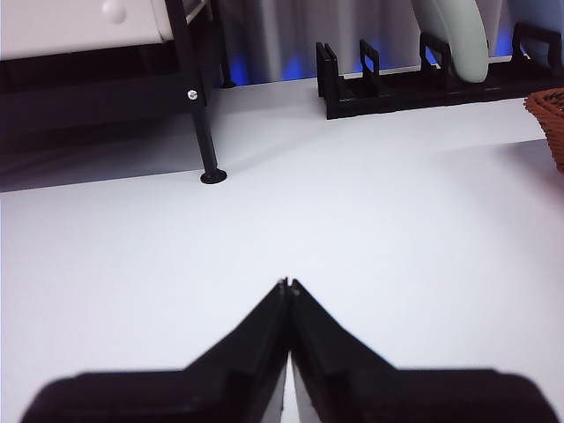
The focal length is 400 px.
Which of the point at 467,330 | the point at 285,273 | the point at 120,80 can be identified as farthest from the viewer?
the point at 120,80

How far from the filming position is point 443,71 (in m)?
0.542

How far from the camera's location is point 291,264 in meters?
0.304

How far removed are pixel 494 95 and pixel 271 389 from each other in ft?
1.884

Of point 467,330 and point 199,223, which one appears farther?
point 199,223

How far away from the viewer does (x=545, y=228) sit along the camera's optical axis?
311 millimetres

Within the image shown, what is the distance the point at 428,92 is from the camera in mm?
545

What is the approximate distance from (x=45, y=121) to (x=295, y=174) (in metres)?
0.239

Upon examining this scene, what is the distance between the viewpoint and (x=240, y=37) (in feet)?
2.381

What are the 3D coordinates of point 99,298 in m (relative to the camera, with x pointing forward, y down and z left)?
(0.293, 0.063, 0.138)

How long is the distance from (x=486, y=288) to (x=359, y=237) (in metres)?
0.098

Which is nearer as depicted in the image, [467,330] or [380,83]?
[467,330]

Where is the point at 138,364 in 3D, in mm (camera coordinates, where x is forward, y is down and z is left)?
(242, 92, 90)

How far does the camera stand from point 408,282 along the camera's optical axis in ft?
0.910

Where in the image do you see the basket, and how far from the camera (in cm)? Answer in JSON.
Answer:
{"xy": [548, 118], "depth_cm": 33.6}

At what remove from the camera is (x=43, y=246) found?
0.355 m

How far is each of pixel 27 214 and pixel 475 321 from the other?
16.29 inches

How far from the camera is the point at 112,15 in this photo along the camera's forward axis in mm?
339
